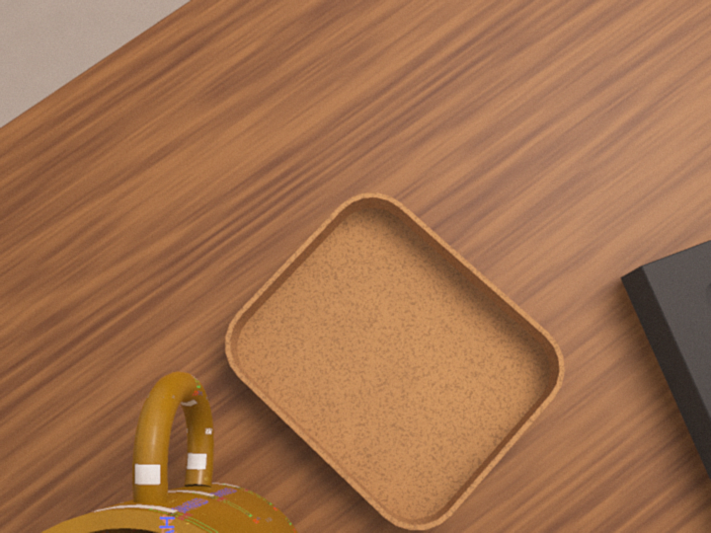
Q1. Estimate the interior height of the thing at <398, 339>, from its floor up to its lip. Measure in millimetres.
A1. 17

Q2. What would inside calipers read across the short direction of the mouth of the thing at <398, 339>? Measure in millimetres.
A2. 91

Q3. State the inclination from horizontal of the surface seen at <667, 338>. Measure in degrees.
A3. 89

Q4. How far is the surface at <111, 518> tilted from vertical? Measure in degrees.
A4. 90

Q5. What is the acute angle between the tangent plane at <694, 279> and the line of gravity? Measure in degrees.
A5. 90

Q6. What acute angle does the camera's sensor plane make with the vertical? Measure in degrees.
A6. 79

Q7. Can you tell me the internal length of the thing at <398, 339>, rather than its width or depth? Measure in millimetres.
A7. 110

